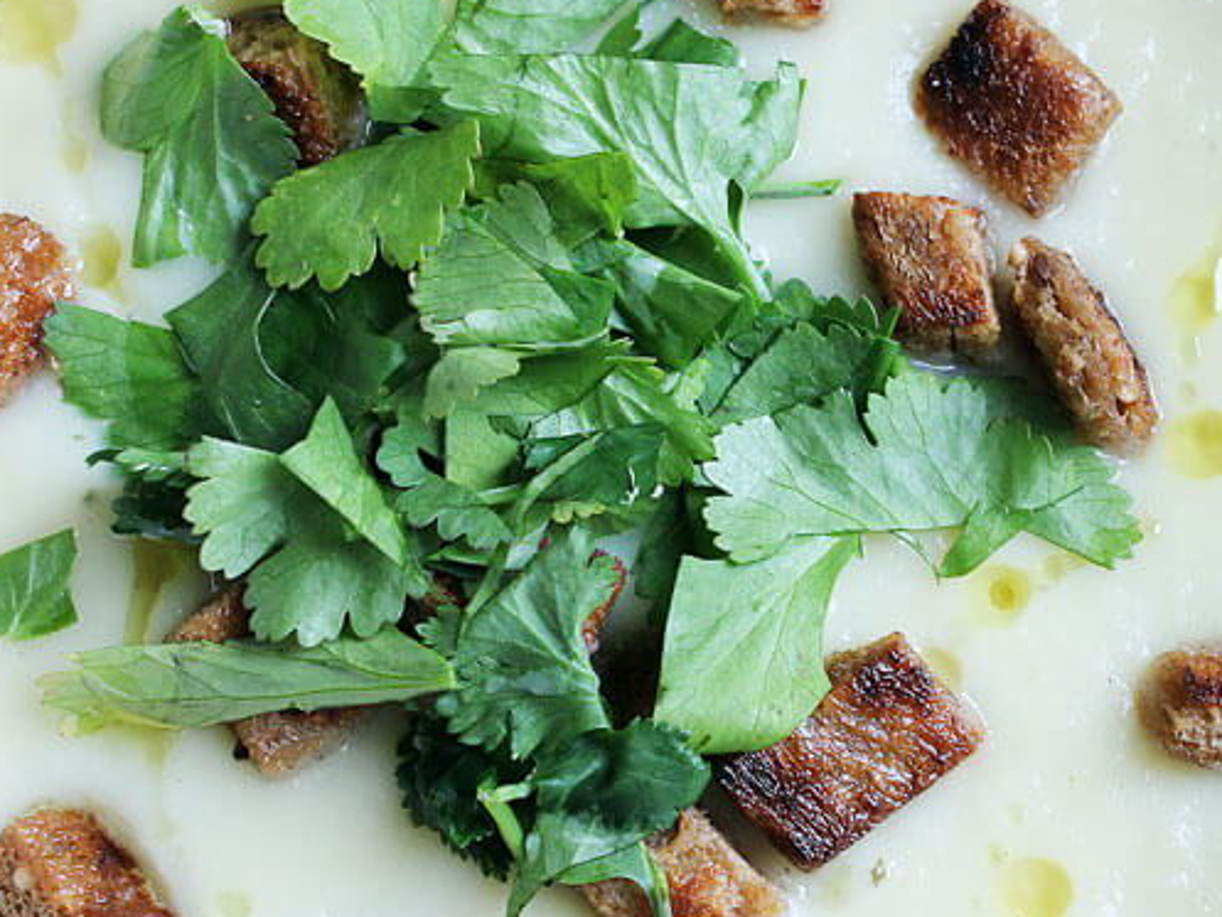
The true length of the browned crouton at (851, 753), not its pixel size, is 19 millimeters.
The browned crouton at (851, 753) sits 269 millimeters from the camera.
